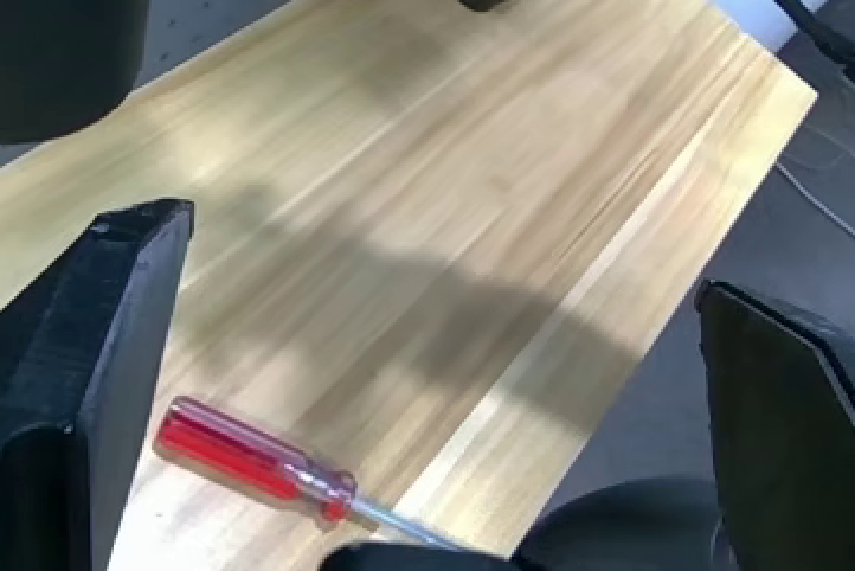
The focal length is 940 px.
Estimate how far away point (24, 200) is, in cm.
44.0
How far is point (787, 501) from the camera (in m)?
0.103
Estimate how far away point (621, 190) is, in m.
0.576
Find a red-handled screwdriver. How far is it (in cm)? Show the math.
Location: (200, 434)
Edges: (165, 420), (420, 523)
Span in pixels = sqrt((420 - 165)^2 + (523 - 420)^2) = 275 px
Actual span: about 11.9 cm
Distance from the camera = focal length * actual span / span in pixels = 940 * 11.9 / 275 = 40.7 cm
